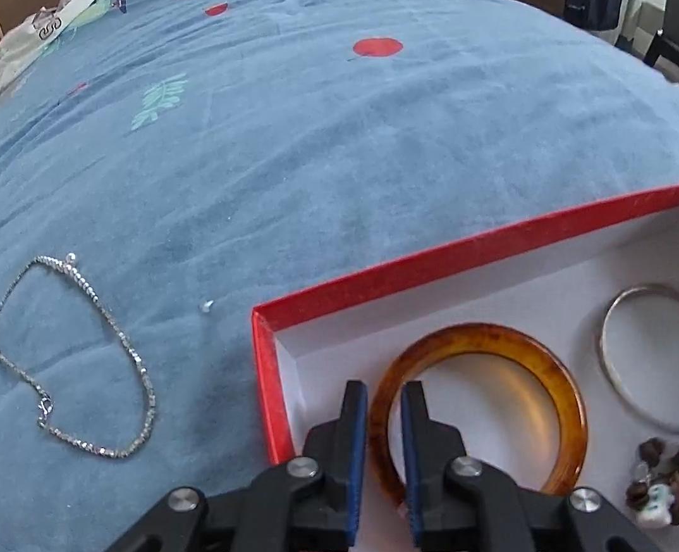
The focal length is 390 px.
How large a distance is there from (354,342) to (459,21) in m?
0.376

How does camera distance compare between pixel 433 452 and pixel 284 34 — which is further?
pixel 284 34

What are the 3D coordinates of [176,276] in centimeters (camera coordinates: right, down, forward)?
(-7.6, 0.0, 17.0)

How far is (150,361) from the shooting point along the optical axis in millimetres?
145

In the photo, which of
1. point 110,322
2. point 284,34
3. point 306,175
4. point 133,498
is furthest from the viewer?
point 284,34

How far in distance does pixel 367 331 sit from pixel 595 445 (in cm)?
9.3

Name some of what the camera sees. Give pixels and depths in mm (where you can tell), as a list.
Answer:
- silver chain necklace (72, 365)
- red-edged box (452, 254): 115 mm
- amber bangle (483, 409)
- blue bedspread (325, 131): 222 mm

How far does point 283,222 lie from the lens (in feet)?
0.591

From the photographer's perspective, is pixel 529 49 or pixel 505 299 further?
pixel 529 49

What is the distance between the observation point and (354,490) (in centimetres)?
7.2

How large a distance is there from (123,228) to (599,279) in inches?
9.55

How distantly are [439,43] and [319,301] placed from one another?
29.3 centimetres

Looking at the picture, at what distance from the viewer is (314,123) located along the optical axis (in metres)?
0.228

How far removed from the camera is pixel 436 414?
0.122 meters

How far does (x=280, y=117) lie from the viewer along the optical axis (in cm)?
24.0

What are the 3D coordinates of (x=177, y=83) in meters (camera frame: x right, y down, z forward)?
(-0.160, -0.183, 0.318)

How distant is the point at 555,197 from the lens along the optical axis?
0.167m

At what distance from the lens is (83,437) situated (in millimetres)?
128
